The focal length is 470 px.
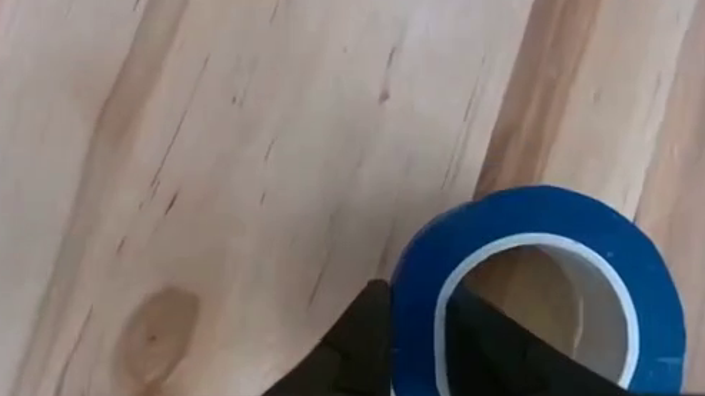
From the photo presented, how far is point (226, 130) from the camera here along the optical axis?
12.5 cm

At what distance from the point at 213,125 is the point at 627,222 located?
10.4 centimetres

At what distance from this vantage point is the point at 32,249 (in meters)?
0.122

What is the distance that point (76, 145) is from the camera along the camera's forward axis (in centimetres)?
12.5

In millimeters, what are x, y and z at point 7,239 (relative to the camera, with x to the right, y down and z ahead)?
(-88, 11, 122)

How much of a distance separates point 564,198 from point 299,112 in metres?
0.070

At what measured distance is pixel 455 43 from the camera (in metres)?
0.128

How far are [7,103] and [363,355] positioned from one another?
119 mm

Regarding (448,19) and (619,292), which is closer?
(619,292)

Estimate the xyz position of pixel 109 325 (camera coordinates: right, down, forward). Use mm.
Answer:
(-62, 33, 120)

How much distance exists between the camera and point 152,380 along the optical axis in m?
0.118

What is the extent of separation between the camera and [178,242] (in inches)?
4.80

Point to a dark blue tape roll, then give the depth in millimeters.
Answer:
(538, 318), 119 millimeters

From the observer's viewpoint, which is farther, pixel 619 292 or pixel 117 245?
pixel 117 245

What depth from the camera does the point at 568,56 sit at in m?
0.128

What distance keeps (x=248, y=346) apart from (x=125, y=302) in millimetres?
34

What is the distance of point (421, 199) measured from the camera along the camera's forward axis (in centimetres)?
12.3
